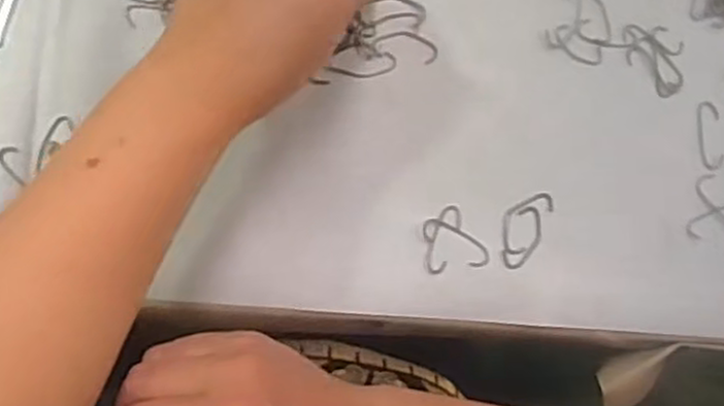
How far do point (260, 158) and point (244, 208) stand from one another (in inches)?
1.14

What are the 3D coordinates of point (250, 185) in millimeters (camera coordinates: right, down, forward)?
(-61, -9, 426)

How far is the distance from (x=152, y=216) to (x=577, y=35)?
271mm

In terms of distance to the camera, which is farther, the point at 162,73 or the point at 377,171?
the point at 377,171

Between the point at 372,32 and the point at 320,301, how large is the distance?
154 millimetres

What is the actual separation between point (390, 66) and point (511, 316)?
0.160m

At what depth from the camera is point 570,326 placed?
45.0 centimetres

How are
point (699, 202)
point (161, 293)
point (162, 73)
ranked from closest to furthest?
point (162, 73), point (161, 293), point (699, 202)

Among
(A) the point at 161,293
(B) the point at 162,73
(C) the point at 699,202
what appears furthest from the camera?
(C) the point at 699,202

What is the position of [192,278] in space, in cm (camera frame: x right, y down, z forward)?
(-9.1, 4.1, 41.9)

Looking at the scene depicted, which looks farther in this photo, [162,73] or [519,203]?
[519,203]

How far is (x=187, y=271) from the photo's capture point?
0.419 meters

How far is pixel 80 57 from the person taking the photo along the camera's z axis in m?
0.421

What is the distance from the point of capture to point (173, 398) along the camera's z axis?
0.318 metres

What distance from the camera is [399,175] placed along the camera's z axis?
1.440 ft

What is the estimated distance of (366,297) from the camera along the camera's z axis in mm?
429

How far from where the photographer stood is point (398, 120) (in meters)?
0.438

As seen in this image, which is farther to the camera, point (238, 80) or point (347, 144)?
point (347, 144)

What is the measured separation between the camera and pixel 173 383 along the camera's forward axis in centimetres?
32.2

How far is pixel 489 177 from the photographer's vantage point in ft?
1.470

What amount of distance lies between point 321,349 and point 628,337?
19.4 centimetres

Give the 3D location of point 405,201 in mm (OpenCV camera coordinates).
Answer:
(25, -1, 439)
